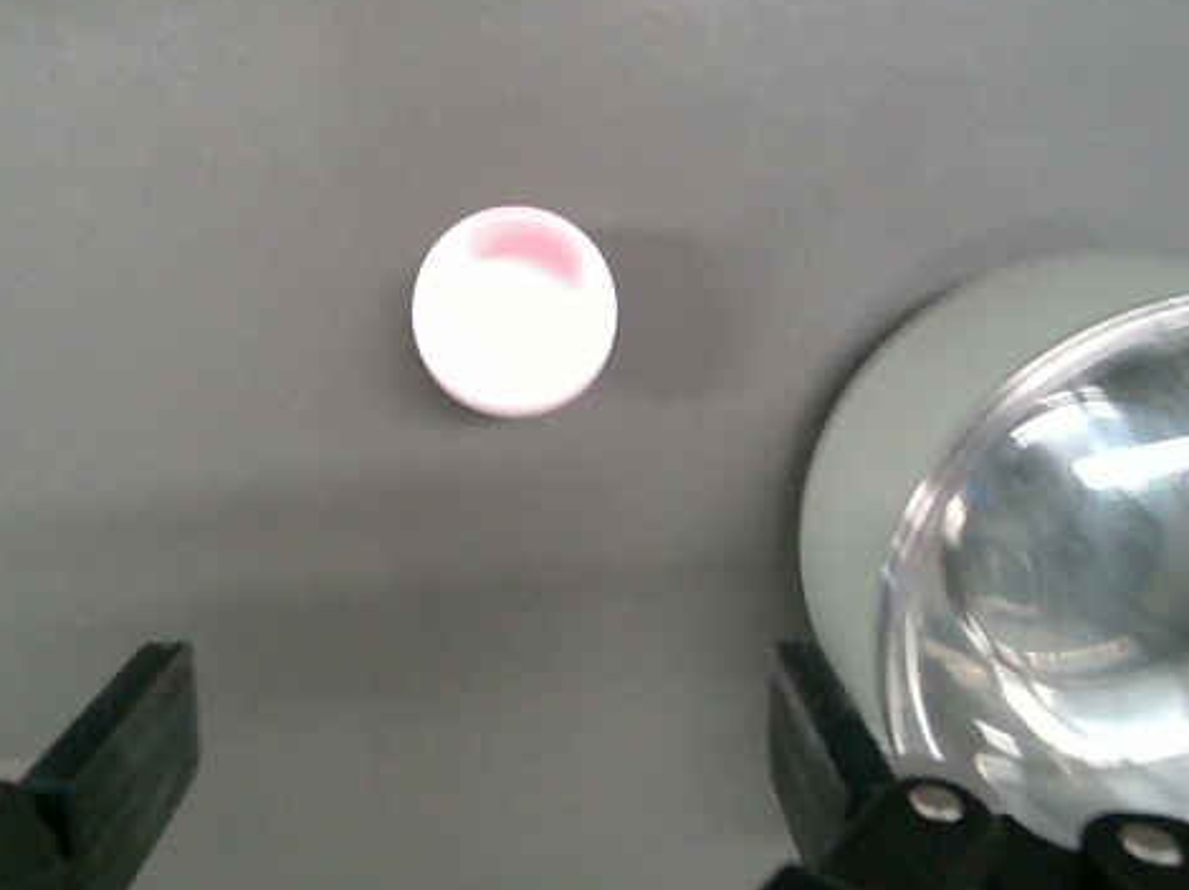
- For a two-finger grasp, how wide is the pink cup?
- About 3.5in
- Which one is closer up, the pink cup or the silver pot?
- The silver pot
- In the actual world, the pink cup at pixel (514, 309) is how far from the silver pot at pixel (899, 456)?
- About 6.8in
